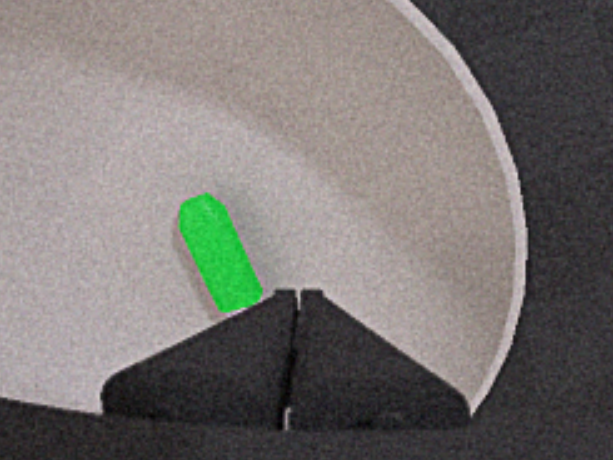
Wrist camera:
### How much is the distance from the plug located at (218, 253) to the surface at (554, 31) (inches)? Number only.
5.1

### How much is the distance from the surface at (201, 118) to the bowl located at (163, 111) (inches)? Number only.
0.5

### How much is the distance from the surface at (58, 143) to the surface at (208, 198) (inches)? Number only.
2.2

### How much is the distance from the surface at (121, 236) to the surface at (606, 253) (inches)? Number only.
7.0

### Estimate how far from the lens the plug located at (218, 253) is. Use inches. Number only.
7.0

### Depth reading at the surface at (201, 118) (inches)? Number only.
6.9

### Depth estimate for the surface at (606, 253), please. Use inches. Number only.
7.6

